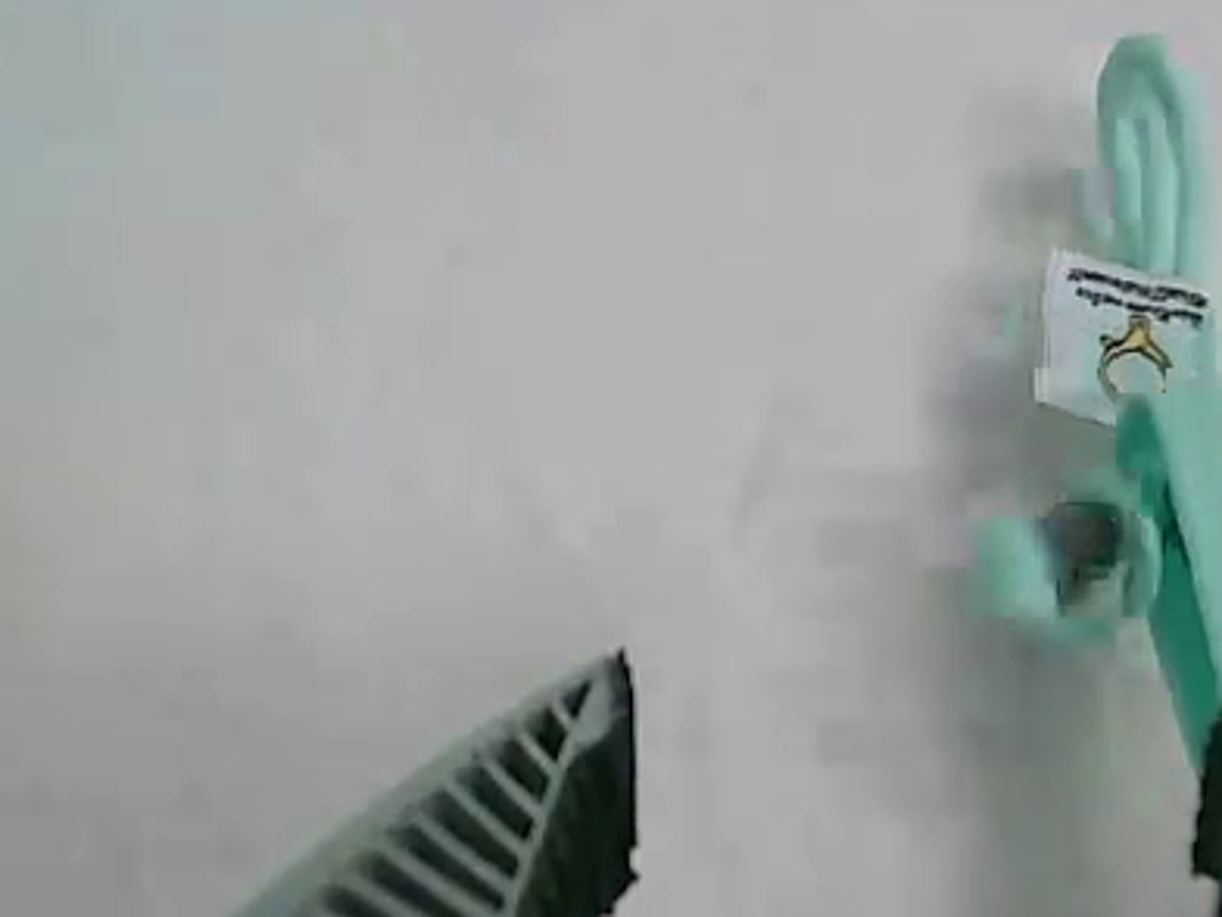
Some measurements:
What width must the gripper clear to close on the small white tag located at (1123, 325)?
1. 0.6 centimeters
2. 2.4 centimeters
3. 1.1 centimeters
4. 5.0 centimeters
2
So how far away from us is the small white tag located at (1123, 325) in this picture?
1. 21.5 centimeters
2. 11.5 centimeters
1
